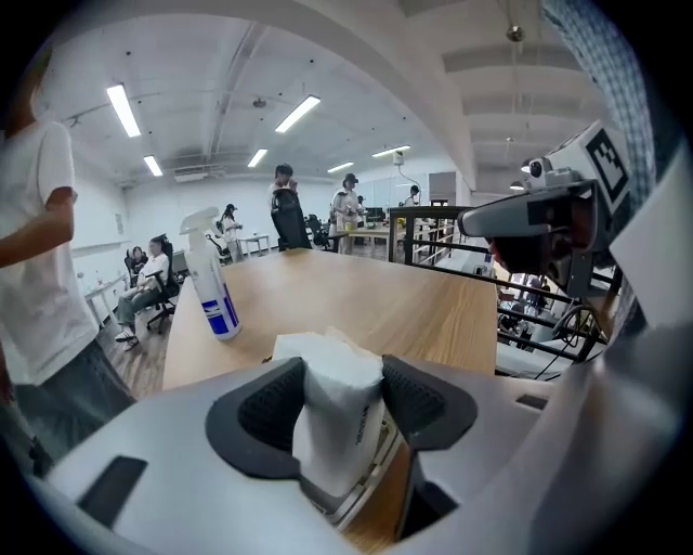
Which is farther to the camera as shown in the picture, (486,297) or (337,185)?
(337,185)

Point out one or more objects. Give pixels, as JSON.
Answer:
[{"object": "tissues", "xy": [331, 364]}, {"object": "holder", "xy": [352, 500]}]

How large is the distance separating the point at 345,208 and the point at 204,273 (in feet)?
8.70

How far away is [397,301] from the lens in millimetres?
405

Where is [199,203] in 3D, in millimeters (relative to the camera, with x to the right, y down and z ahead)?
(-4382, -2234, 3716)

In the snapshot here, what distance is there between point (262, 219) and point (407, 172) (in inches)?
205.51

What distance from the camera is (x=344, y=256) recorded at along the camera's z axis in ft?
2.88

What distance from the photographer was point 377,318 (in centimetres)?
34.7

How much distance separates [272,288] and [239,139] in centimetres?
538.1

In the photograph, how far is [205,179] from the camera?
3633 millimetres

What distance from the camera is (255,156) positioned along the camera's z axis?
3.31m

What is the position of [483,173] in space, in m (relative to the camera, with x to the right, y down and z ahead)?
(5.040, -3.748, 4.263)

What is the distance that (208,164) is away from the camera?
341.4 centimetres

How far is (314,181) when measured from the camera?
19.030ft

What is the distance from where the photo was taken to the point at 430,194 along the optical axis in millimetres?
4539

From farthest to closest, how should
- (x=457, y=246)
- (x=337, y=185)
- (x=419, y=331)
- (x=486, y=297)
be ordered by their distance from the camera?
(x=337, y=185) → (x=457, y=246) → (x=486, y=297) → (x=419, y=331)

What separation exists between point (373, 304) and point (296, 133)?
5.40 meters

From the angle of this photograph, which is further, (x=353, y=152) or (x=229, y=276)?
(x=353, y=152)
